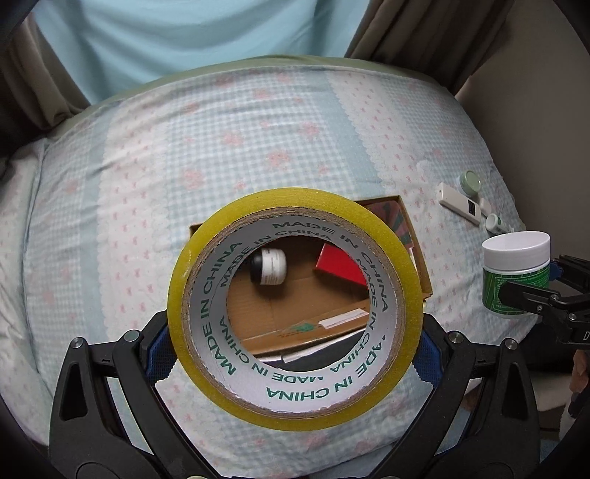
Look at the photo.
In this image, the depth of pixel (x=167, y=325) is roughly 3 in.
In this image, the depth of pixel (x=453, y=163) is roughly 21 in.
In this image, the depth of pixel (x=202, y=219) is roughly 15 in.
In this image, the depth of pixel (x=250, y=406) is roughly 3 in.
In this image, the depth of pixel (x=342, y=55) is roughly 28 in.
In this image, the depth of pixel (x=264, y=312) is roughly 14 in.
